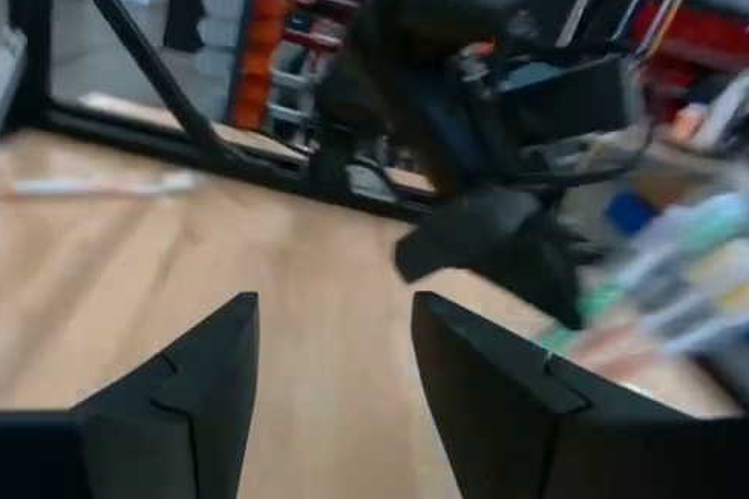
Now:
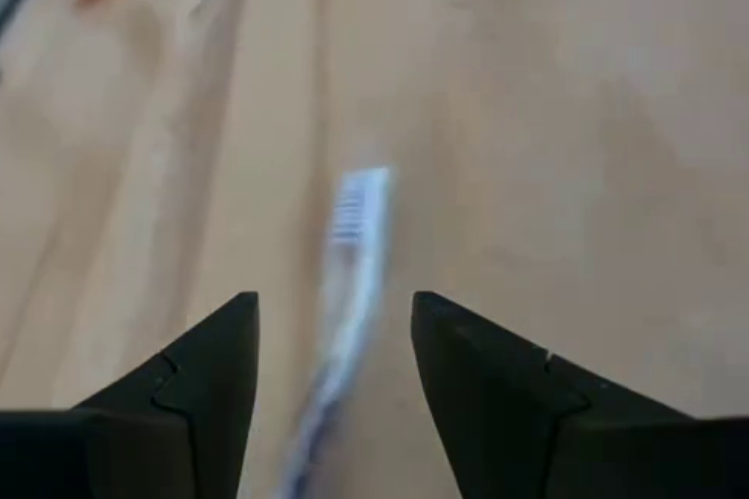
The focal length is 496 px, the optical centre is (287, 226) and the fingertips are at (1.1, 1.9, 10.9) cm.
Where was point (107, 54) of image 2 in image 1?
[0, 242]
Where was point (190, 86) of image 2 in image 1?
[51, 291]
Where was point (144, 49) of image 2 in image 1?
[29, 251]
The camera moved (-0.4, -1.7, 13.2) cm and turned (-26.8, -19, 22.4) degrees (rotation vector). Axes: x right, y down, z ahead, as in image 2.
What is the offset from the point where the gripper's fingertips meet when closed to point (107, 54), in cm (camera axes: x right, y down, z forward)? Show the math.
Same point in image 1: (0, 242)
Lens distortion: small
Corrected for the turn = (0, 242) rotated by (26.8, 19, -22.4) degrees = (161, 88)
Disparity in x = 161 - 107 = 54 px
Pixels from centre = 161 - 287 = -126 px
Depth = (focal length × move right - pixels from centre × move ahead) / disparity = (496 × (-0.4) - (-126) × 13.2) / 54 = (-198.4 - (-1663.2)) / 54 = 1464.8 / 54 = 27.1 cm
Right of the camera = (x - centre x) × depth / focal length = (107 - 287) × 27.1 / 496 = -9.8 cm
Down from the camera = (y - centre y) × depth / focal length = (54 - 226) × 27.1 / 496 = -9.4 cm
From the fingertips = (right, down, depth) - fingertips = (-9.8, -9.4, 27.1) - (1.1, 1.9, 10.9) = (-10.9, -11.3, 16.2) cm
Would the fingertips close on that exact spot? no
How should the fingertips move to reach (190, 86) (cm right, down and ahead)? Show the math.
Same point in image 1: (51, 291)
Lens distortion: small, but the parallax is too slight for a reliable depth
Estimated depth ≈ 23.7 cm
Right of the camera = (x - centre x) × depth / focal length = (190 - 287) × 23.7 / 496 = -4.6 cm
Down from the camera = (y - centre y) × depth / focal length = (86 - 226) × 23.7 / 496 = -6.7 cm
From the fingertips = (right, down, depth) - fingertips = (-4.6, -6.7, 23.7) - (1.1, 1.9, 10.9) = (-5.7, -8.6, 12.8) cm
Would the fingertips close on that exact spot? no
